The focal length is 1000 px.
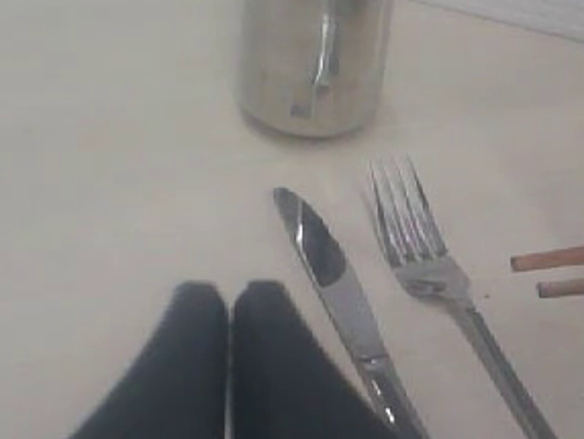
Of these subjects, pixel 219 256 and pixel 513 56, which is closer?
pixel 219 256

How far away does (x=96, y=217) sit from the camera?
39.9cm

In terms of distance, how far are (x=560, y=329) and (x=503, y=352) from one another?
2.6cm

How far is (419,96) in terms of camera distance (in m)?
0.485

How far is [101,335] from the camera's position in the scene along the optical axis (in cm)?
35.1

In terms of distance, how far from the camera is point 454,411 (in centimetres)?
33.5

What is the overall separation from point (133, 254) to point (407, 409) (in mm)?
120

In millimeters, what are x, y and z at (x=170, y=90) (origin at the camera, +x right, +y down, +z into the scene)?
(-58, -61, 476)

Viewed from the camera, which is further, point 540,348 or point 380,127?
point 380,127

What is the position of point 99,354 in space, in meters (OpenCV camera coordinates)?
(-0.065, 0.045, 0.345)

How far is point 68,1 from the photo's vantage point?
0.542 meters

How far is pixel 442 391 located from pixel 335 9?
0.155m

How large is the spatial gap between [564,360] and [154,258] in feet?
0.494

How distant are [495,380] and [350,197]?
4.12 inches

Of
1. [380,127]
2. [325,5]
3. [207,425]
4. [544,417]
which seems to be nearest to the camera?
[207,425]

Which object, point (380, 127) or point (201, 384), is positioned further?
point (380, 127)

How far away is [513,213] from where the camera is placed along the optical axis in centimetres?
42.0

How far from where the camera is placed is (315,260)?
38.2 centimetres

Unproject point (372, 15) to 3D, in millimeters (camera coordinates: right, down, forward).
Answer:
(34, -85, 414)

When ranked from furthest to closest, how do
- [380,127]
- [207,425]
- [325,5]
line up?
[380,127], [325,5], [207,425]

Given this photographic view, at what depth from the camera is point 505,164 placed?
0.446 meters

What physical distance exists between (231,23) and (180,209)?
0.162m

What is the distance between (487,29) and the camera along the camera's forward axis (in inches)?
21.52
